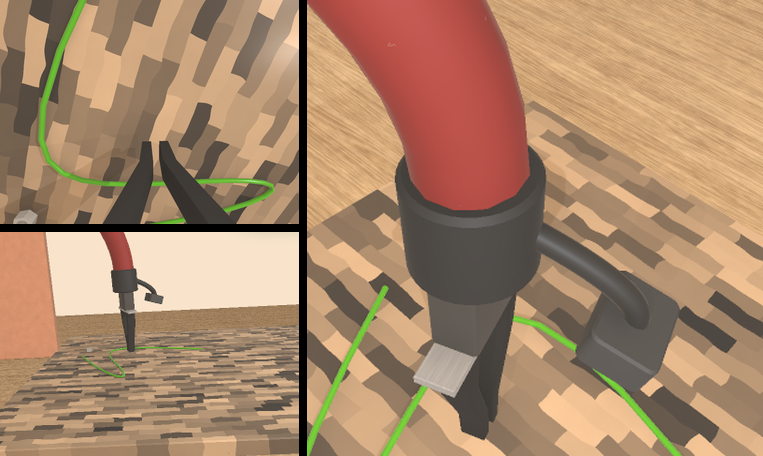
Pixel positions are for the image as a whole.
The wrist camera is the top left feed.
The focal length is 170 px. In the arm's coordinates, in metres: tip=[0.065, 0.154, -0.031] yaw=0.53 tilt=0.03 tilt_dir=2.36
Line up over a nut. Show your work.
Nut: pixel (26, 217)
Going straight down, the gripper lands at: (153, 137)
Offset right in the picture ~ -0.139 m
Offset up in the picture ~ -0.088 m
Picture right, in the arm's axes = (cos(yaw), sin(yaw)) = (cos(0.53), sin(0.53)) = (0.863, 0.506)
Picture up, in the arm's axes = (-sin(yaw), cos(yaw)) = (-0.506, 0.863)
Move = offset right * picture right + offset up * picture up = -0.139 * (0.863, 0.506) + (-0.088) * (-0.506, 0.863) = (-0.075, -0.146) m
New position = tip + move = (0.065, 0.154) + (-0.075, -0.146) = (-0.010, 0.008) m
Length of the move = sqrt((-0.075)**2 + (-0.146)**2) = 0.164 m
Already lined up (within 0.02 m)? 0.164 >= 0.02, so no
